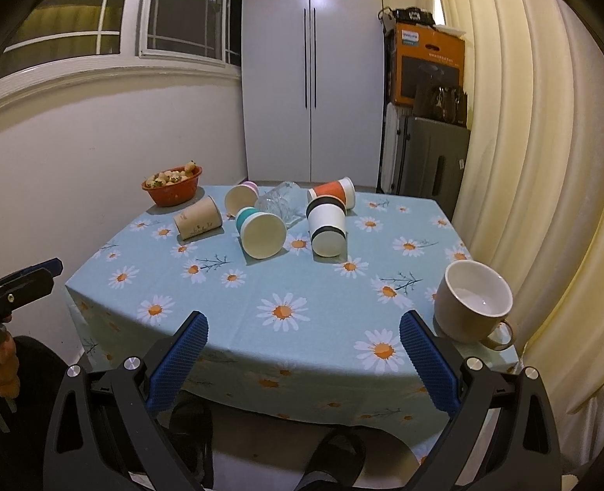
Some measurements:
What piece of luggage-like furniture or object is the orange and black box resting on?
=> A dark grey suitcase-like object
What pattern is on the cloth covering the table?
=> White daisies on light blue
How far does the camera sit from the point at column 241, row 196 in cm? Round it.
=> Roughly 49 cm
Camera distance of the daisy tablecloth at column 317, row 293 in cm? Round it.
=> Roughly 32 cm
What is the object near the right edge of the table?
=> A mug with a brown handle
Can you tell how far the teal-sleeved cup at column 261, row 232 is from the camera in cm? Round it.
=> Roughly 37 cm
